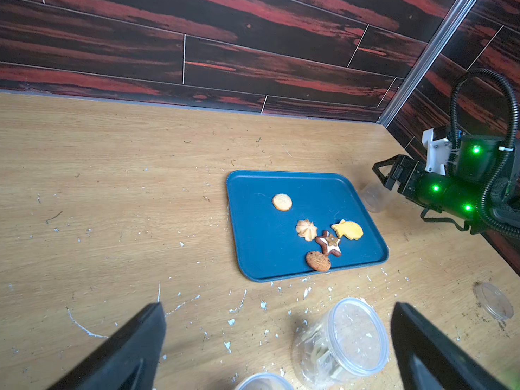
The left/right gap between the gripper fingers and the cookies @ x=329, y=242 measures 102 millimeters to the right.
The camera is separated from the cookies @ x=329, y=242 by 428 millimeters.
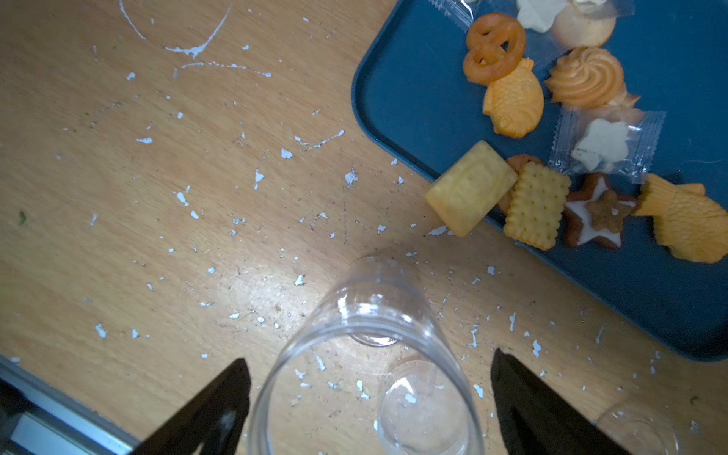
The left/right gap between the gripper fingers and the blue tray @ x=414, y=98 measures 30 millimeters to the right.
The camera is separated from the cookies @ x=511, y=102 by 165 millimeters.
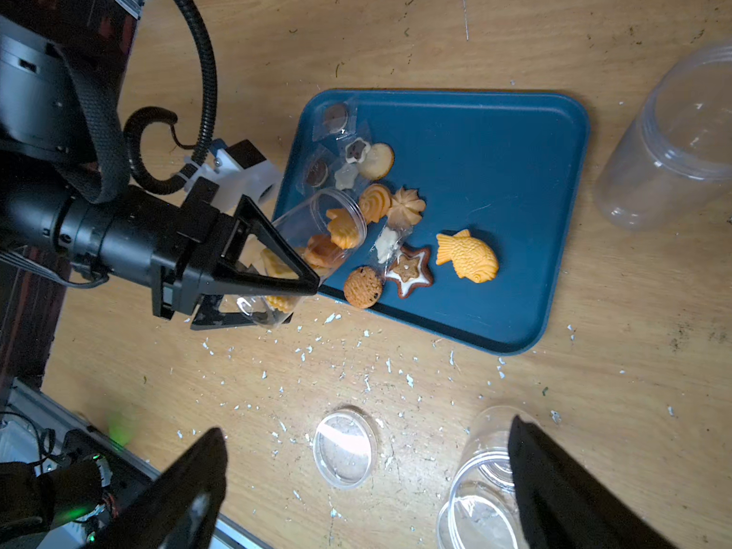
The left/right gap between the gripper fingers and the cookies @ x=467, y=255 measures 89 millimeters to the right.
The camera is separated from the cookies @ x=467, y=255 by 284 millimeters.
